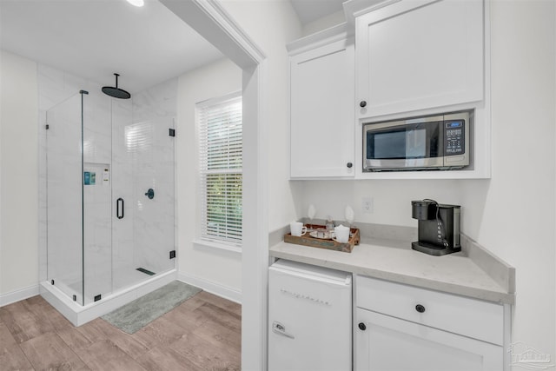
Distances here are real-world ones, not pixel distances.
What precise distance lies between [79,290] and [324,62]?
3.01 metres

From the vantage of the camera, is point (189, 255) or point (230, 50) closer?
point (230, 50)

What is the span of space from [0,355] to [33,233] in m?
1.42

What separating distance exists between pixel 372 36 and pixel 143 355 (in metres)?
2.66

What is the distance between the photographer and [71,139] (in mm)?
2324

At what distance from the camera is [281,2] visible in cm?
161

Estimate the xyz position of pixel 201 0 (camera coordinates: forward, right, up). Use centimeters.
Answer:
(91, -32, 76)

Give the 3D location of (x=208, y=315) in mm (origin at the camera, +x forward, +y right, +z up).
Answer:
(2111, -665, -1255)

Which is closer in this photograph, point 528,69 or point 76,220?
point 528,69

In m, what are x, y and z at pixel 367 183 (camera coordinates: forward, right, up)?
(1.71, 0.70, 0.01)

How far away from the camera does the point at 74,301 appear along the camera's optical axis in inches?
83.2

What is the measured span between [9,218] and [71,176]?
87cm

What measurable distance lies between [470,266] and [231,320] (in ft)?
6.22

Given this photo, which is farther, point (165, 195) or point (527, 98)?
point (165, 195)

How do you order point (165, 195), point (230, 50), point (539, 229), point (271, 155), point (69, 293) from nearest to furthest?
point (539, 229)
point (230, 50)
point (271, 155)
point (69, 293)
point (165, 195)

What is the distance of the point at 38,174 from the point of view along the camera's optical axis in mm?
2598

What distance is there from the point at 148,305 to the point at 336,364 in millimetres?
2019

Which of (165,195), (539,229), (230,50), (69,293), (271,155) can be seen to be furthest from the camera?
(165,195)

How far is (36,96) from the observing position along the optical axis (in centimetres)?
257

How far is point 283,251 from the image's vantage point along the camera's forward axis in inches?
53.3

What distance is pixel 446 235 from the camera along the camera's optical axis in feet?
4.27

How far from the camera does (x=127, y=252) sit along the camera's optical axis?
317 centimetres

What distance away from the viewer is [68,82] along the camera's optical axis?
2818mm
